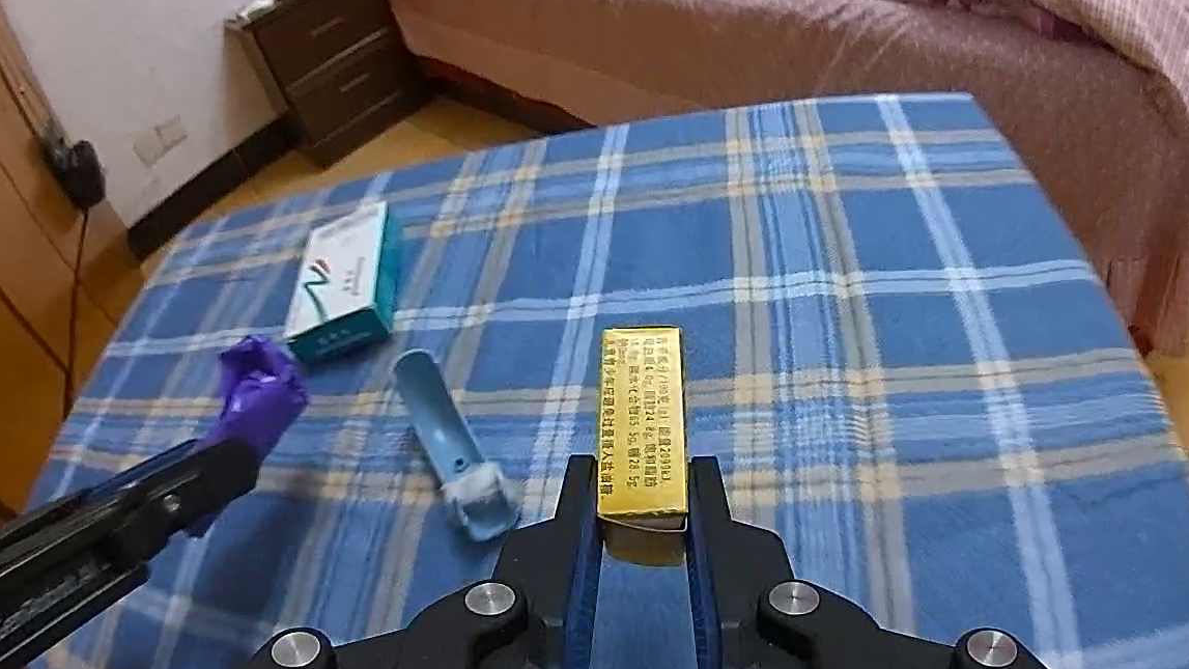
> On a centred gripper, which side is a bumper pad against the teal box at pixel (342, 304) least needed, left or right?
right
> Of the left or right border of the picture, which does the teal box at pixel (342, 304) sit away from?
right
